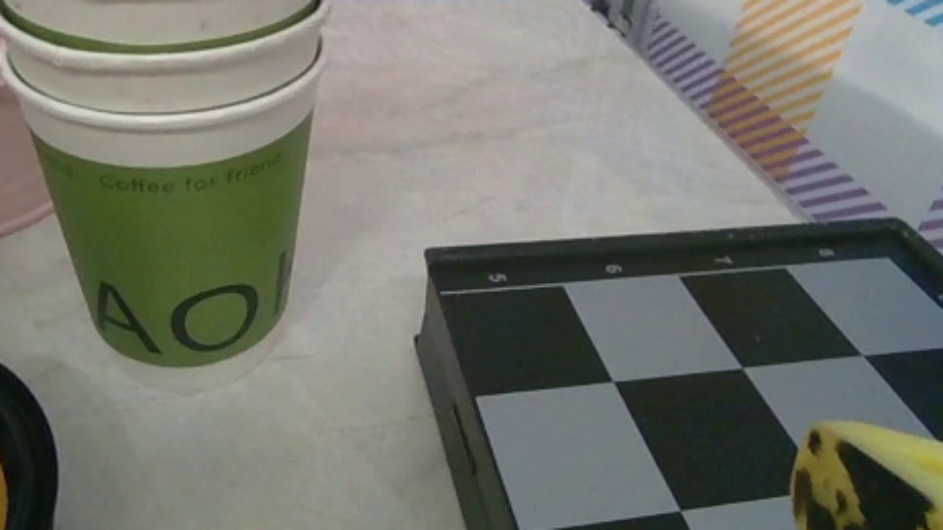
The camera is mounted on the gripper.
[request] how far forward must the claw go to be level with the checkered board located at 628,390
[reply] about 10.1cm
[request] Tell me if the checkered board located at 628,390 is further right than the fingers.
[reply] yes
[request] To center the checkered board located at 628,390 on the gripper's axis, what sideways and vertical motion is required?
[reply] 6.4cm to the right and 8.0cm down
